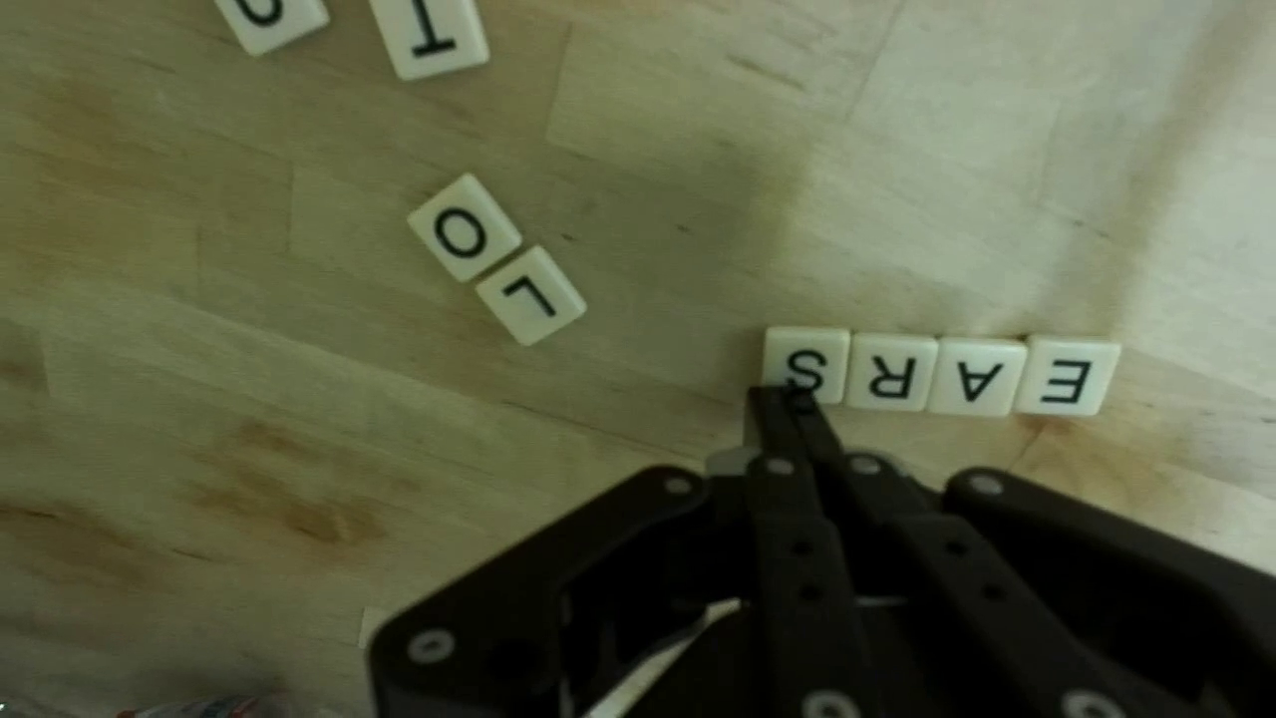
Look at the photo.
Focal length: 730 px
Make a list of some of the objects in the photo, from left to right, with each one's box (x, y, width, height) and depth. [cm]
- white letter tile: [408, 174, 114, 108], 15.8 cm
- white letter tile: [478, 246, 108, 100], 16.5 cm
- white letter tile: [762, 327, 89, 77], 16.8 cm
- white letter tile: [846, 333, 92, 79], 16.5 cm
- white letter tile: [927, 337, 101, 80], 16.3 cm
- white letter tile: [1015, 335, 106, 81], 16.0 cm

